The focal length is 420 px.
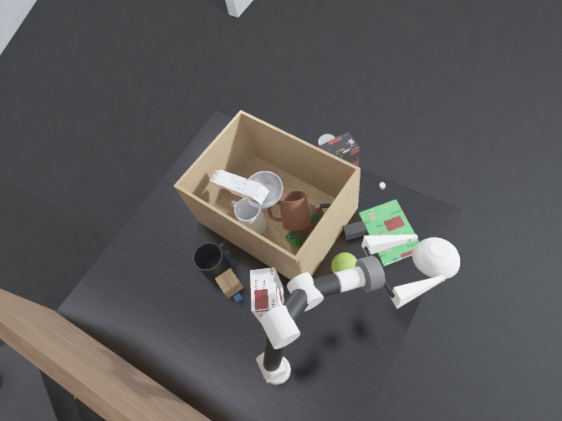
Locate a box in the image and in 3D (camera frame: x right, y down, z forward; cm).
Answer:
(354, 230), at (21.2, 5.7, 119.5)

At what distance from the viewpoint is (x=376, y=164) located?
238.3cm

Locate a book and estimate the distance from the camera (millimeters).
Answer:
(387,225), 1211 millimeters

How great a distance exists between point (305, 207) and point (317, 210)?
0.095 meters

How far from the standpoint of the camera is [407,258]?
1.173 meters

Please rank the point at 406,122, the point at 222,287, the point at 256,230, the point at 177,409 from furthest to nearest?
the point at 406,122
the point at 256,230
the point at 222,287
the point at 177,409

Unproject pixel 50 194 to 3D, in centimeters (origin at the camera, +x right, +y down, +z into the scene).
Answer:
(-140.9, -10.0, 258.9)

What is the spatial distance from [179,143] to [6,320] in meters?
1.979

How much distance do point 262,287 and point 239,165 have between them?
480 mm

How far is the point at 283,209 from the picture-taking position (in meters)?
1.137

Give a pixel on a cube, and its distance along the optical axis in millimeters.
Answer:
(229,283), 1155 millimeters

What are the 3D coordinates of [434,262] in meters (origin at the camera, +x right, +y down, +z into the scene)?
(0.330, 0.112, 0.884)

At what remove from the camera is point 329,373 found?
1.061m

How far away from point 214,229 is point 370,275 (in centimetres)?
57.5

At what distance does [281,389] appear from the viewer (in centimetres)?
105.9

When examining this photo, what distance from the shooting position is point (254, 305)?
1.000 metres

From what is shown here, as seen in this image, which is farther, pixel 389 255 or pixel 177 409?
pixel 389 255

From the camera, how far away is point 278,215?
1288mm

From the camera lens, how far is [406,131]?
2462 mm
